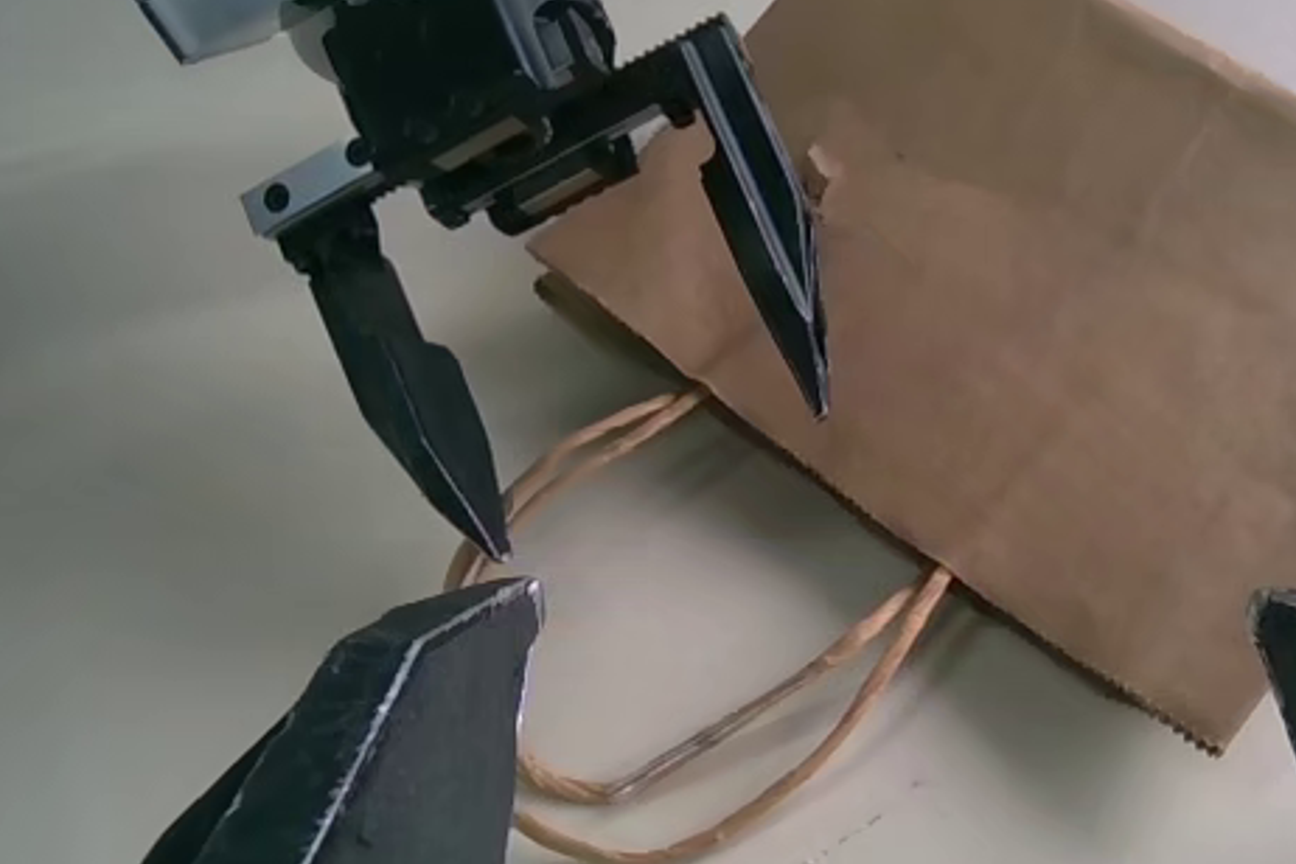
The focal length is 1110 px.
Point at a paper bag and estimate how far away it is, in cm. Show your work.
Pixel: (1168, 332)
Endpoints: (873, 521), (1222, 57)
Size in the image = sqrt((1222 - 873)**2 + (521 - 57)**2) = 581 px
True size ~ 13.5 cm
Depth = focal length * true size / size in the image = 1110 * 13.5 / 581 = 25.8 cm
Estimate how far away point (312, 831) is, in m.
0.062
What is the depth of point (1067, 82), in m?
0.264
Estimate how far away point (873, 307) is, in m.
0.261
